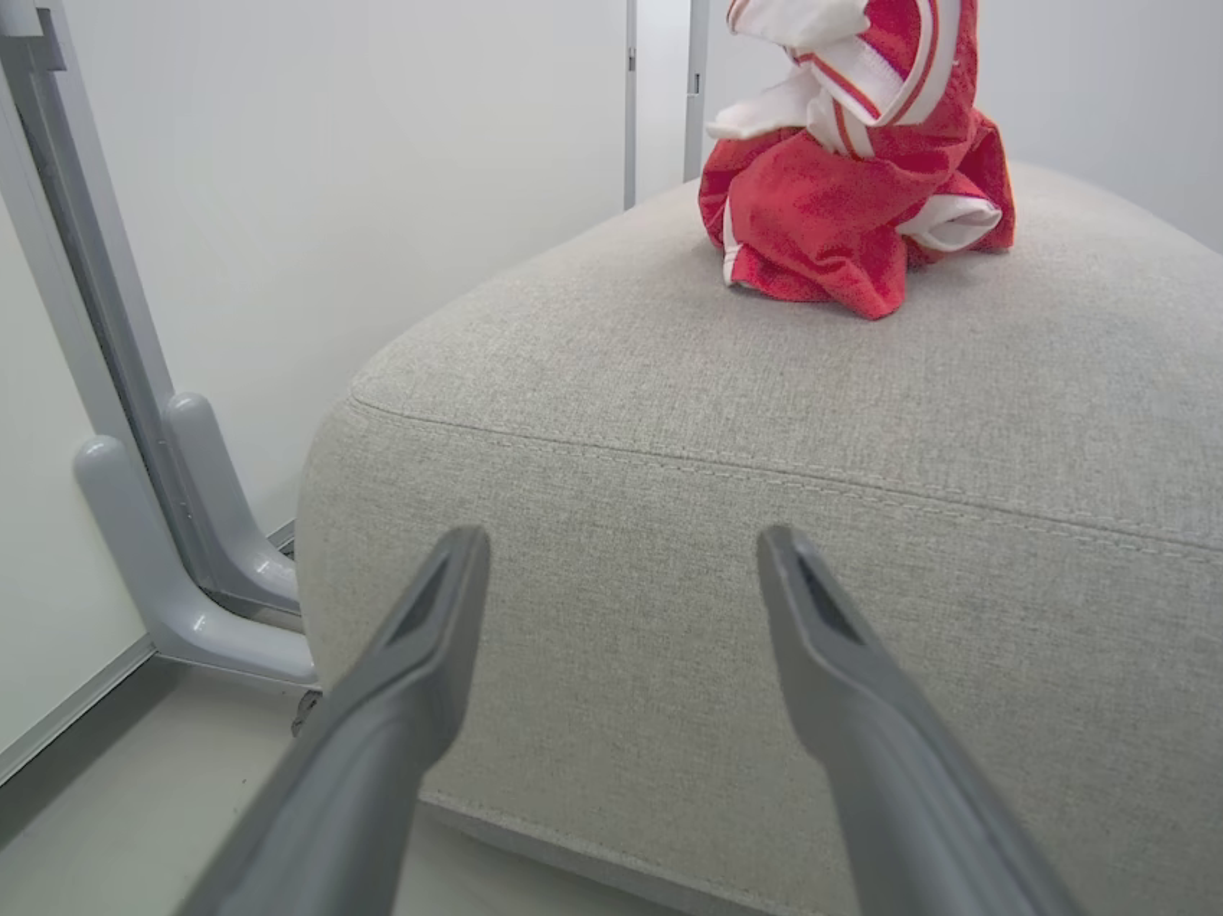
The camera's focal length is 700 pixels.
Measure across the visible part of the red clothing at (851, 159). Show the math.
Real span ≈ 15.1 cm
Endpoints: (708, 159), (1004, 159)
Span in the image = 1004 - 708 = 296 px
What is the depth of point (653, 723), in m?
0.293
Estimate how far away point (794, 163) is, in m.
0.317
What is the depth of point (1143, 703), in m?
0.225
